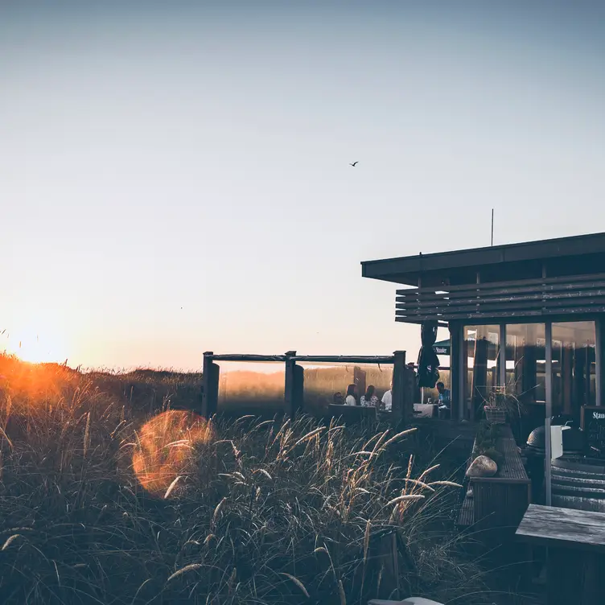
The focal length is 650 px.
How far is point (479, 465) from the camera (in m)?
6.836
